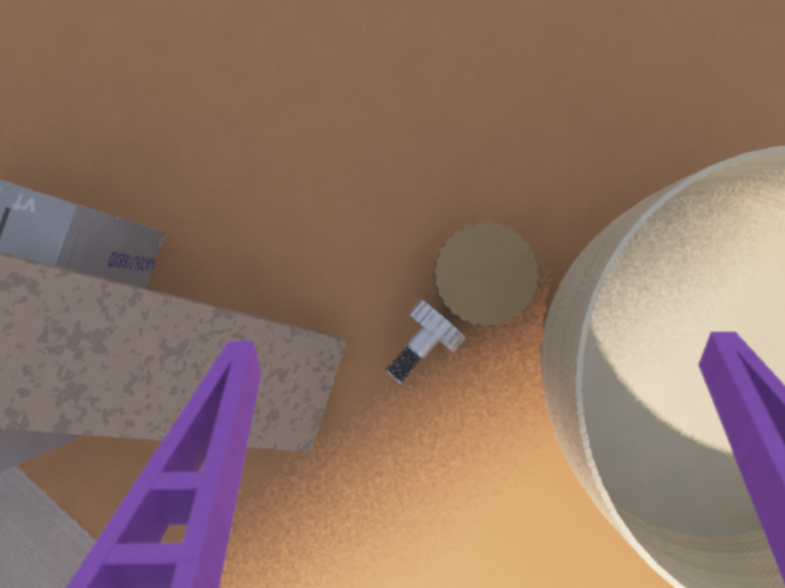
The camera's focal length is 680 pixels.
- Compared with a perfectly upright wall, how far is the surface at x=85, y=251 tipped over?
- 0°
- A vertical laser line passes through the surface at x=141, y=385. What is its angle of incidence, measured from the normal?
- 45°
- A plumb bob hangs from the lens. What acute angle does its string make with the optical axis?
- 1°
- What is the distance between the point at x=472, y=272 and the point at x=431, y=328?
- 3.4 cm
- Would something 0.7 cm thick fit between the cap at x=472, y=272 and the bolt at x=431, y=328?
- Nope
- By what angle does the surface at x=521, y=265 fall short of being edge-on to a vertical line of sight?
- 90°
